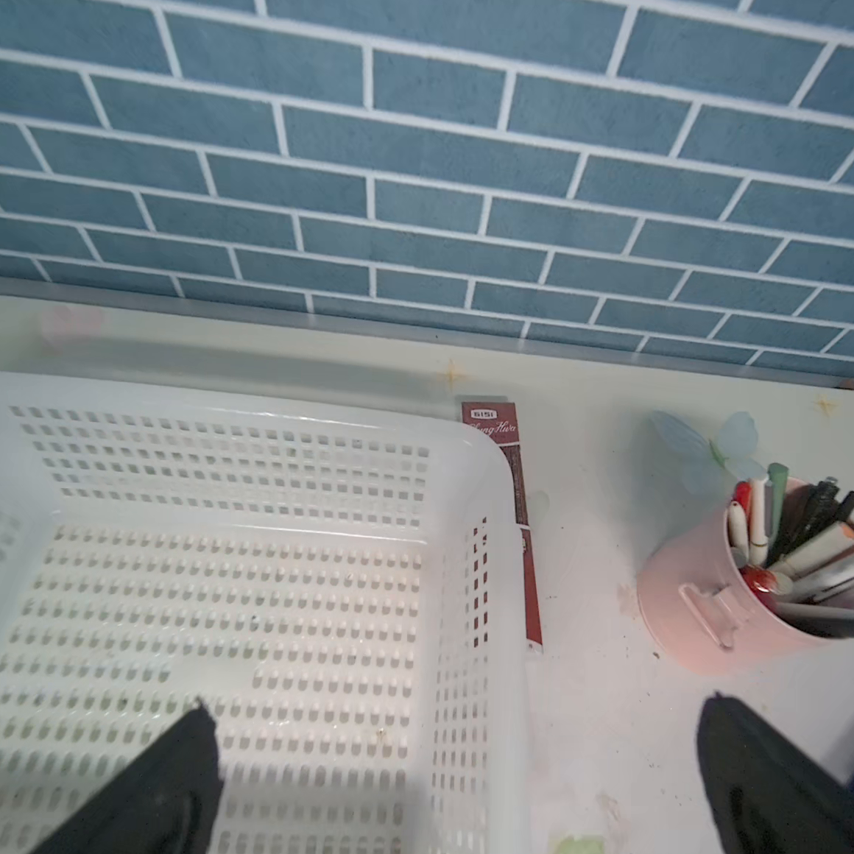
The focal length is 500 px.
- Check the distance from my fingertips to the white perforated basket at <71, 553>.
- That's about 360 millimeters.
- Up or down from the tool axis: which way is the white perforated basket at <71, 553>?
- The gripper should go down.
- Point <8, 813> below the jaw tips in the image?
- Yes.
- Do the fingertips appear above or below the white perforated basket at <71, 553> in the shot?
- In the shot, the fingertips are below the white perforated basket at <71, 553>.
